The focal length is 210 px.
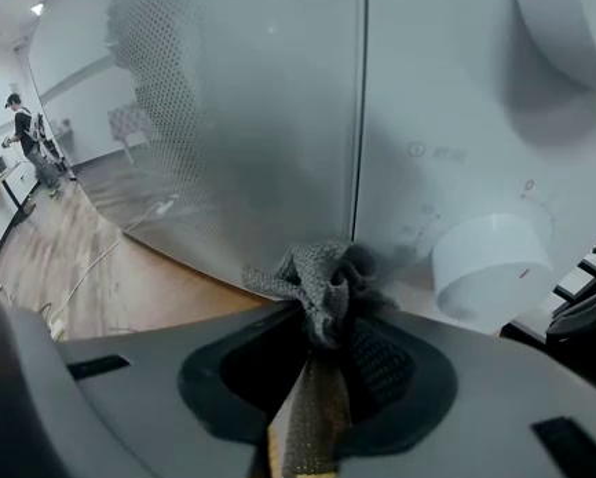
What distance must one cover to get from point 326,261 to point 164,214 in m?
0.13

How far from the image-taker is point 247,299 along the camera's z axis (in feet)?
0.63

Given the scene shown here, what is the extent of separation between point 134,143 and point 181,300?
5.93 inches

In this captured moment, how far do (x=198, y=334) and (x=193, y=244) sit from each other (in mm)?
103

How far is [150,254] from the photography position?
9.41 inches

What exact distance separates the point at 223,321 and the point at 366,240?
0.08 metres

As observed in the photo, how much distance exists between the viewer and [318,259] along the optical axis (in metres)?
0.10

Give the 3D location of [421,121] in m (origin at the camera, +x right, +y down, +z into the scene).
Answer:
(0.036, -0.033, 0.047)

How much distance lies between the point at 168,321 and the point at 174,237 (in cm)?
8.5

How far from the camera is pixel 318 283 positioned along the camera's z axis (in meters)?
0.10

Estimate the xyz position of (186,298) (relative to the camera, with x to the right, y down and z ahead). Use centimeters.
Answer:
(-11.0, 6.1, 20.0)

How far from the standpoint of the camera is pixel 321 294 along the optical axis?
0.10 metres

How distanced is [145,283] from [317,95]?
26.0cm

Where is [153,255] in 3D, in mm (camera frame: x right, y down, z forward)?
(-176, 25, 237)

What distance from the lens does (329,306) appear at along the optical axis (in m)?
0.10

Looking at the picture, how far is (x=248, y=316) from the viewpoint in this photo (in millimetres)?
95

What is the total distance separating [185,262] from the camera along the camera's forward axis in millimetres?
198

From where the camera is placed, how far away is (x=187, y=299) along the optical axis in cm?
20.0
